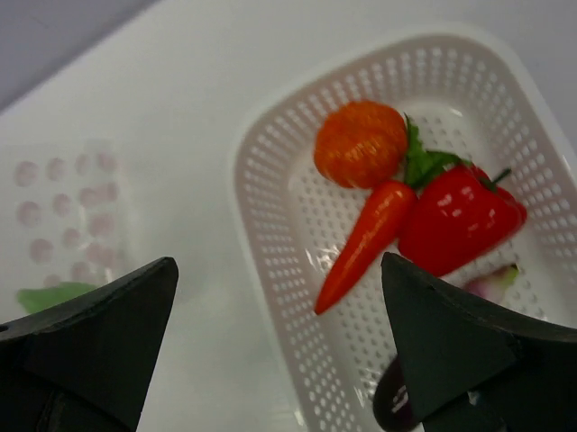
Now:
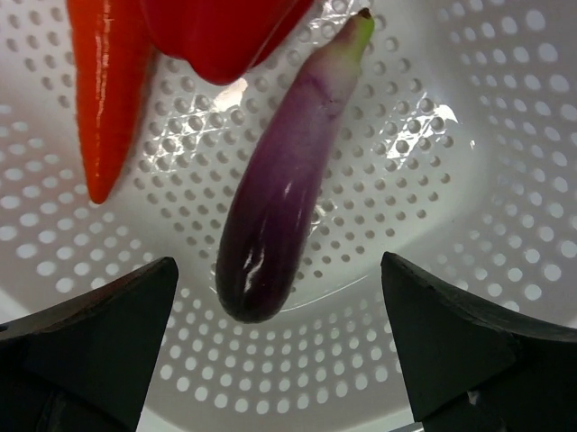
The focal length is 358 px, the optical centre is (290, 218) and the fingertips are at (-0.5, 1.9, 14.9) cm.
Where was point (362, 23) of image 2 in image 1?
[512, 270]
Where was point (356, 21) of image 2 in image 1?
[508, 268]
